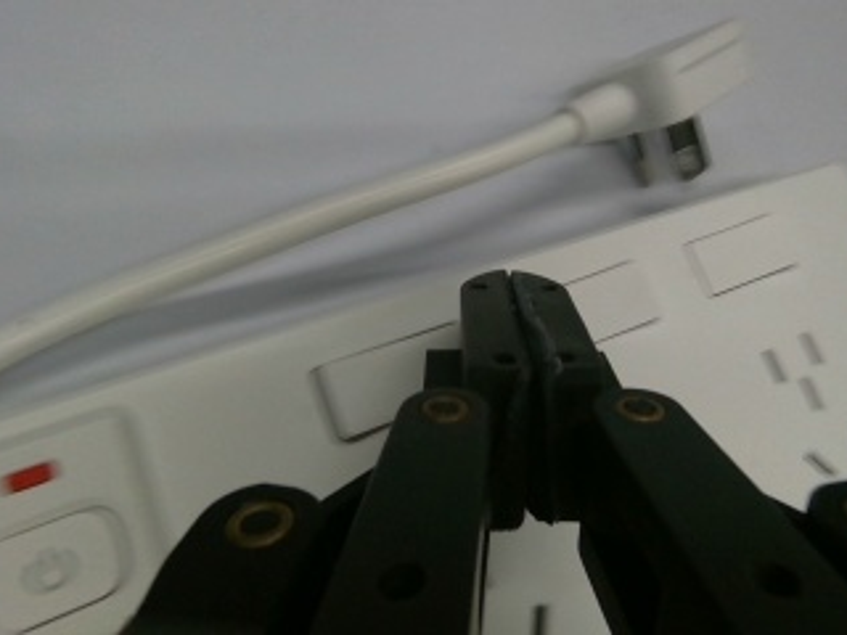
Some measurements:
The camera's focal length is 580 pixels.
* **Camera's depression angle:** 71 degrees
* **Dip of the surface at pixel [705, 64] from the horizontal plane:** 27 degrees
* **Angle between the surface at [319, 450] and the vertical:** 89 degrees
